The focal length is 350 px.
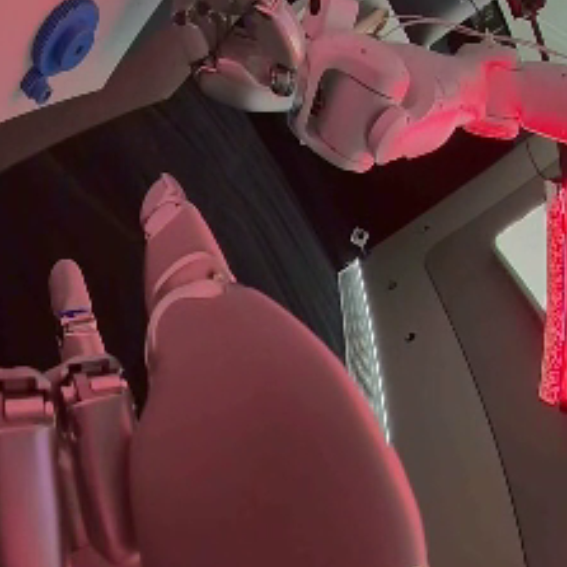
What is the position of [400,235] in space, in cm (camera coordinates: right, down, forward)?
(91.2, -30.2, 267.8)

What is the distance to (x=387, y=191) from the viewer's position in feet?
8.843

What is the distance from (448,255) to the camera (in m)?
2.270

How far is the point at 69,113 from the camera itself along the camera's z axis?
1.123 ft

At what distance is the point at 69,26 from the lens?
190 millimetres

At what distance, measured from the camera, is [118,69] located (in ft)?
1.235

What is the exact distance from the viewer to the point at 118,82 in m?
0.413

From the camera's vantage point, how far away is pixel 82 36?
8.02 inches

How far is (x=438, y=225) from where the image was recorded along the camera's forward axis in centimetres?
255.0

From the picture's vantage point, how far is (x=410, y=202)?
107.42 inches
